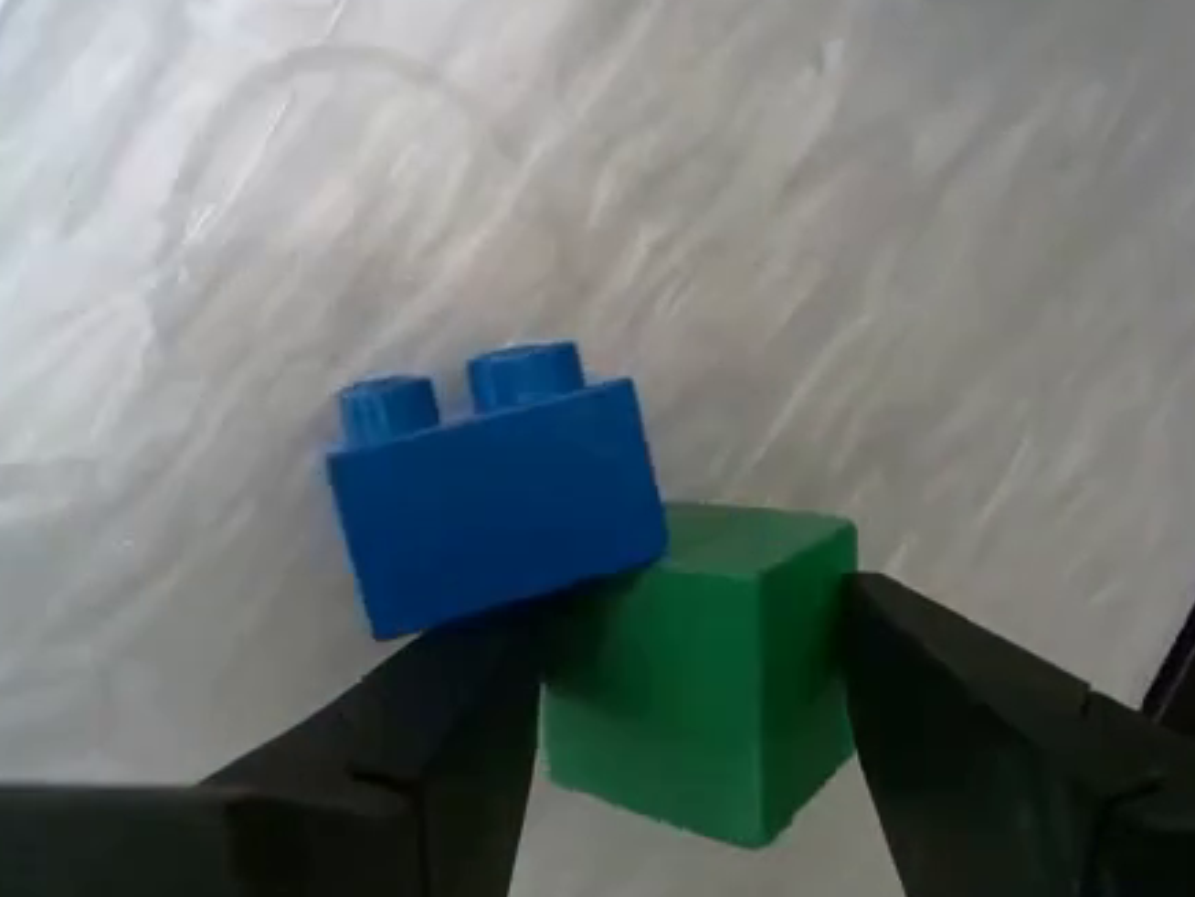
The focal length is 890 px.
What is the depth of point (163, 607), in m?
0.106
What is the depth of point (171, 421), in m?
0.103
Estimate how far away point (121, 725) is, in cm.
10.6
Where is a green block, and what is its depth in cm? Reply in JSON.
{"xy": [703, 670], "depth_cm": 8.8}
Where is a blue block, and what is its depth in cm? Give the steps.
Location: (494, 489)
Endpoints: (341, 519), (644, 443)
Size in the image = √((644 − 341)² + (519 − 443)²) = 312 px
Physical size ≈ 2.9 cm
Distance = focal length × physical size ÷ size in the image = 890 × 2.9 ÷ 312 = 8.3 cm
